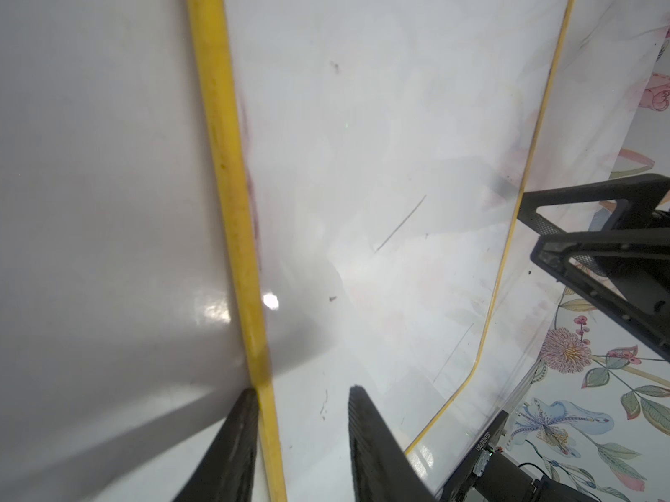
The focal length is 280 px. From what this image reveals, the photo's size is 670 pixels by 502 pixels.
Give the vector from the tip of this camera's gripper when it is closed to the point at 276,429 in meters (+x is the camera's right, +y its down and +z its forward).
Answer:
(-0.014, 0.018, 0.015)

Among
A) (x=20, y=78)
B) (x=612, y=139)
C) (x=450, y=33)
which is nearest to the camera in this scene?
(x=20, y=78)

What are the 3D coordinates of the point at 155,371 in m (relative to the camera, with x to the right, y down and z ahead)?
(-0.047, 0.030, 0.070)

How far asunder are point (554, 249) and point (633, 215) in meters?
0.08

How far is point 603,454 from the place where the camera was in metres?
0.62

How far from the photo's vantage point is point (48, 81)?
0.04 meters

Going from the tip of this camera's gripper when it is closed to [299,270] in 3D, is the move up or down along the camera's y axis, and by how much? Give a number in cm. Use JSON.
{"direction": "up", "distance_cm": 4.3}

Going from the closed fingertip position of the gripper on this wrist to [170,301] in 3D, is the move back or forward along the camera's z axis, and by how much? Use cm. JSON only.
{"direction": "back", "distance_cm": 2.8}

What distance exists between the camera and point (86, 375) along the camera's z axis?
0.195 ft

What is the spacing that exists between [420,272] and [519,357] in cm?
43.6

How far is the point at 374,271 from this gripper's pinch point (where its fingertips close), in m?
0.05

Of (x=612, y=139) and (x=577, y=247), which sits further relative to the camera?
(x=612, y=139)

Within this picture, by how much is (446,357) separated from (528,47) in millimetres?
183

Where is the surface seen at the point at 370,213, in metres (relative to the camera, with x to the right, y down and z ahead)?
(0.012, -0.013, 0.102)

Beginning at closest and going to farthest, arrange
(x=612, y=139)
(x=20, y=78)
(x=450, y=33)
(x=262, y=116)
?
1. (x=20, y=78)
2. (x=262, y=116)
3. (x=450, y=33)
4. (x=612, y=139)

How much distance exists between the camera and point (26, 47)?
0.04 meters

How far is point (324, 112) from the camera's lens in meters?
0.07

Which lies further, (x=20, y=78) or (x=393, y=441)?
(x=393, y=441)

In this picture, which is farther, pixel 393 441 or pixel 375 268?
pixel 375 268

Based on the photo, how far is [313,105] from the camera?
7.1cm

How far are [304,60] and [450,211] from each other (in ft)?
0.34

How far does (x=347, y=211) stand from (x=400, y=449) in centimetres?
6.3

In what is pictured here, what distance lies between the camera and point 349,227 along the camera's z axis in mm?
98

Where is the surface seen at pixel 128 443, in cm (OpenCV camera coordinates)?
(-5.6, 4.9, 7.2)

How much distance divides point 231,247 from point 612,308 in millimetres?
173

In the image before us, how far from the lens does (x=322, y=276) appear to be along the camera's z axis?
98mm

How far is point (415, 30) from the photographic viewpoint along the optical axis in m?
0.09
